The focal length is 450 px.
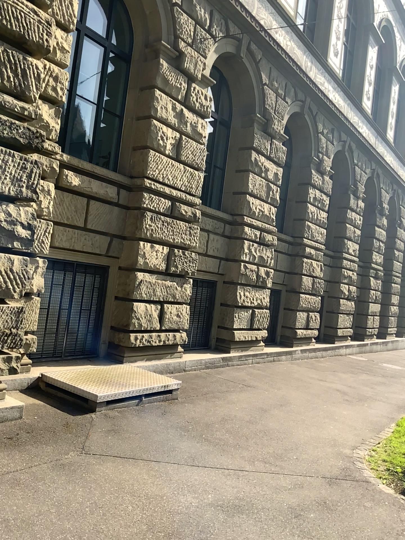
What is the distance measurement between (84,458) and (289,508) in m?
1.72

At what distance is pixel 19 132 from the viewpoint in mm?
4492

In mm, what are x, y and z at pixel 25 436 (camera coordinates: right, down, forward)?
(-1586, 1551, 4039)

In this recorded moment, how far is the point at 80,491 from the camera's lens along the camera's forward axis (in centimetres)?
327

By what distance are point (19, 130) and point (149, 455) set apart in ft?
11.1

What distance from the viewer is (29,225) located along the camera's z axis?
185 inches

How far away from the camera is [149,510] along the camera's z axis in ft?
10.3

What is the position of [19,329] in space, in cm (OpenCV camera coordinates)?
(-187, 67, 461)

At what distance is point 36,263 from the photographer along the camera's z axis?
15.6 feet

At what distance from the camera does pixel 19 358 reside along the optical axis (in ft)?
15.5

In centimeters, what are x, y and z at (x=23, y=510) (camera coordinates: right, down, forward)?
(-117, 161, 293)

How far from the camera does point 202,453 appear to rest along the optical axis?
419 centimetres

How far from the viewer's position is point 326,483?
384cm

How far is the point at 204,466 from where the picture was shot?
13.0 ft
